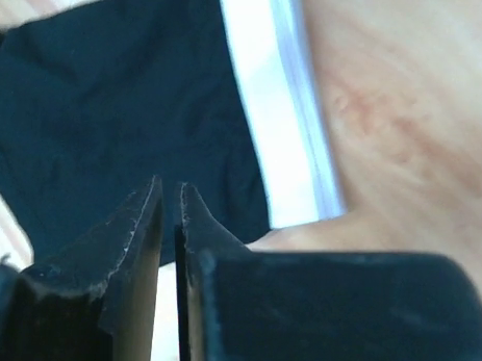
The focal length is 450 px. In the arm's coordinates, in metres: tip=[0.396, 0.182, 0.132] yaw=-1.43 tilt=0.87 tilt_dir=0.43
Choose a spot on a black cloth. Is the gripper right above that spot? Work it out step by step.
Black cloth: pixel (93, 91)
Where the gripper would land: (239, 156)
Offset right in the picture ≈ -0.096 m
Offset up in the picture ≈ 0.039 m
Picture right, in the arm's axes = (cos(yaw), sin(yaw)) = (cos(-1.43), sin(-1.43)) = (0.140, -0.990)
Picture up, in the arm's axes = (-sin(yaw), cos(yaw)) = (0.990, 0.140)
Move = offset right × picture right + offset up × picture up = -0.096 × (0.140, -0.990) + 0.039 × (0.990, 0.140) = (0.025, 0.101) m
New position = tip + move = (0.396, 0.182) + (0.025, 0.101) = (0.421, 0.283) m
Length of the move = √(0.025² + 0.101²) = 0.104 m
Lined up (within 0.02 m)? 0.104 ≥ 0.02, so no
